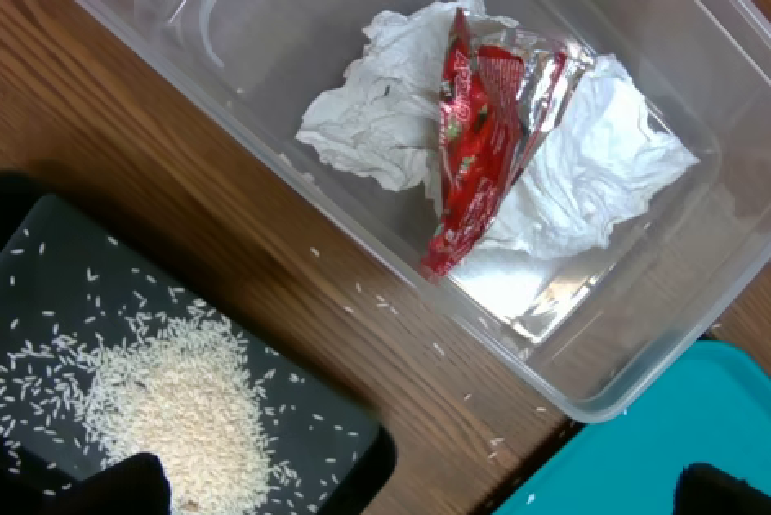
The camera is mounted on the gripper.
Between the black tray at <8, 218> and the image centre, which has the larger pixel x-coordinate, the object or the centre?
a. the centre
b. the object
Answer: a
Pushing it toward the image centre, which direction does the red wrapper at <513, 72> go: right or left?
a. right
b. left
Answer: b
Hit the black tray at <8, 218> from its left side, as seen in the image: would it move toward the picture's middle?
a. no
b. yes
Answer: b
